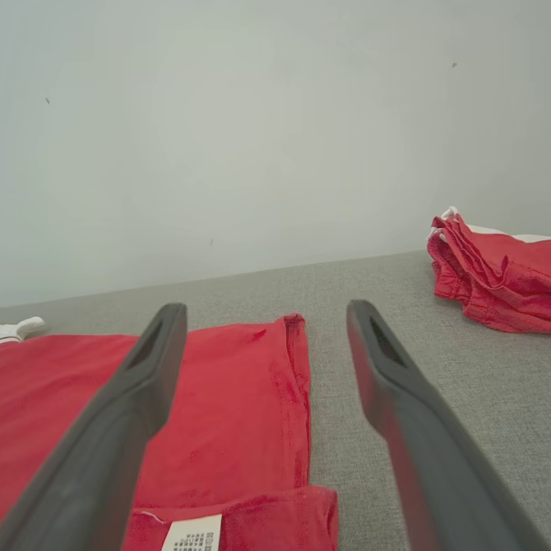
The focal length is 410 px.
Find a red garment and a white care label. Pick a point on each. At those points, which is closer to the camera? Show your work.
Red garment: pixel (530, 285), depth: about 30.2 cm
White care label: pixel (191, 544), depth: about 18.5 cm
Comparison: 18.5 < 30.2
Closer: white care label
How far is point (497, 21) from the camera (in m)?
0.523
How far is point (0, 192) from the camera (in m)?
0.630
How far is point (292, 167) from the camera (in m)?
0.604
